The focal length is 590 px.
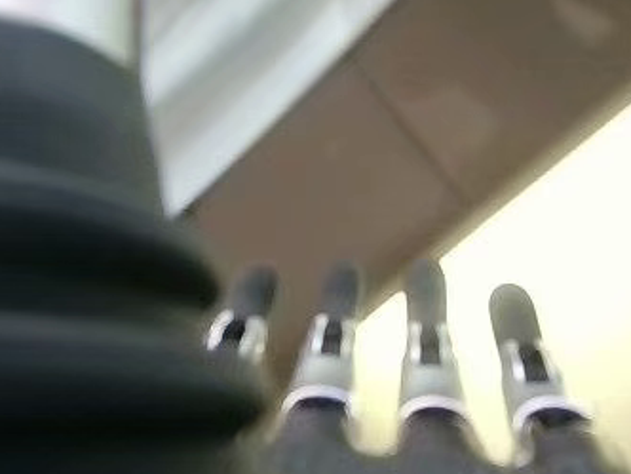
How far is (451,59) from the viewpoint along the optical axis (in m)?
0.453

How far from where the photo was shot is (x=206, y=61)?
466mm

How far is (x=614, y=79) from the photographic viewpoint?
415mm

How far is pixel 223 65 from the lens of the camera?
0.473 m

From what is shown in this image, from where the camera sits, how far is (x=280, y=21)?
1.518 feet

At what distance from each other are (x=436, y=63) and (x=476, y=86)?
0.125 ft

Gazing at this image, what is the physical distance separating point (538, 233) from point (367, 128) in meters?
0.226

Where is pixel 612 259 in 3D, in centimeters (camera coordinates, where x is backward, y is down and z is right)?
(-55.8, 2.0, 28.3)

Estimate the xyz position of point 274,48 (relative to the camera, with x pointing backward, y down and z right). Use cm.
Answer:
(-47.7, -15.6, -3.3)

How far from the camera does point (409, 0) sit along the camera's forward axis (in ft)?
1.539

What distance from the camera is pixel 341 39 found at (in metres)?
0.491

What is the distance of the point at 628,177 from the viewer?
552mm

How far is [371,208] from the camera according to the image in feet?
1.575

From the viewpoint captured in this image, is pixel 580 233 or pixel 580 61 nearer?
pixel 580 61

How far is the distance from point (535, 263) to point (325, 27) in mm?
311

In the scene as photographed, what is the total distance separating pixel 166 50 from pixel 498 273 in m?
0.384

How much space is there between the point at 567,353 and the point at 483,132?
25.5cm

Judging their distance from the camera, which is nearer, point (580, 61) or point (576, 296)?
point (580, 61)

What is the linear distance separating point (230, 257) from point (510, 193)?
0.242 metres

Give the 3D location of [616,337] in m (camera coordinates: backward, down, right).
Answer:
(-0.554, 0.091, 0.279)
